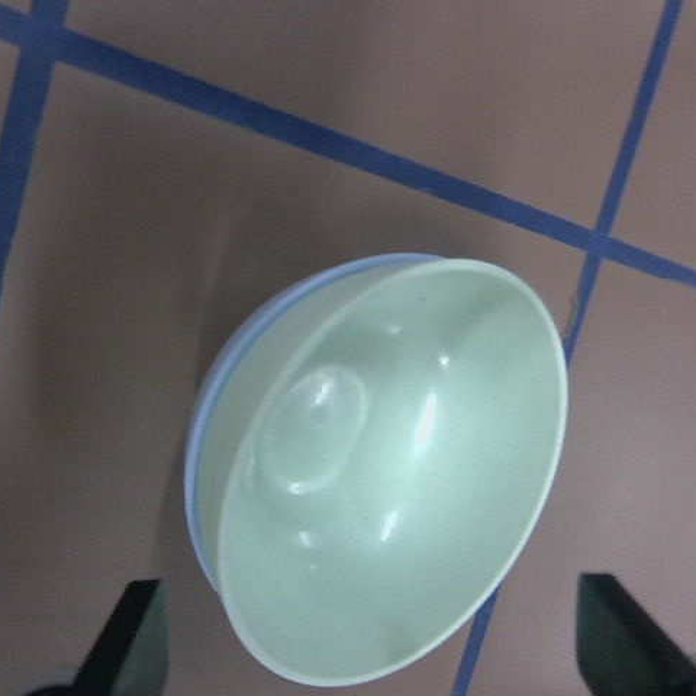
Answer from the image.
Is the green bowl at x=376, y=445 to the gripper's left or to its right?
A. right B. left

A.

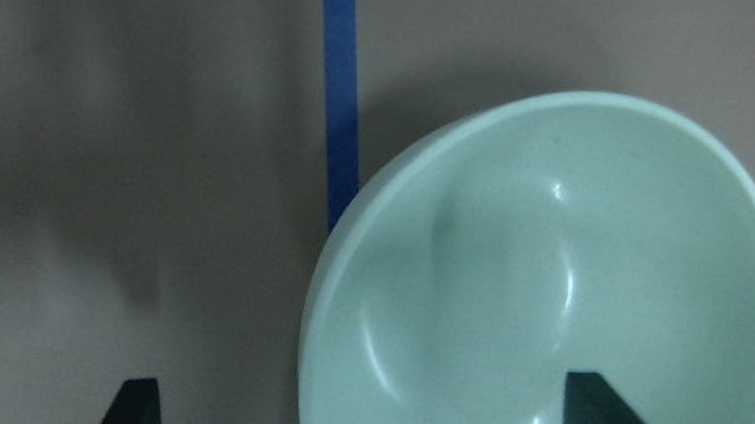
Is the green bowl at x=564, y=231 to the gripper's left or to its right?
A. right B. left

A.

